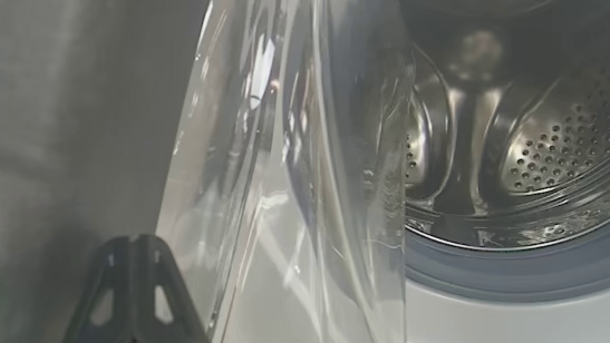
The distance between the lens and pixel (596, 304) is 21 inches.
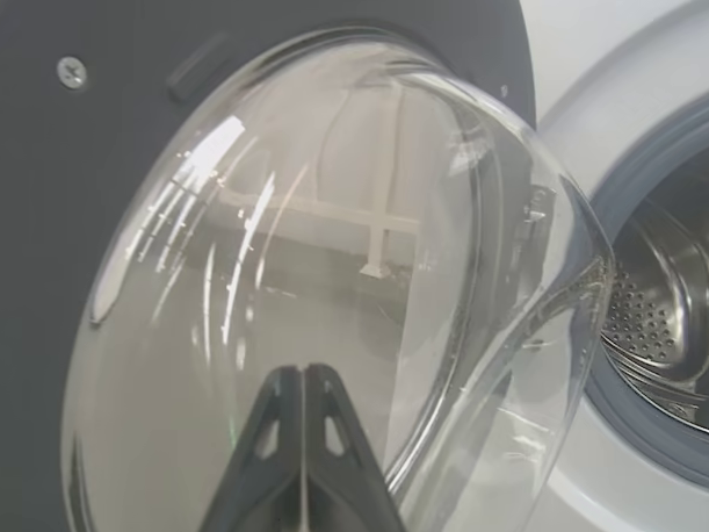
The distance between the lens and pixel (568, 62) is 17 inches.
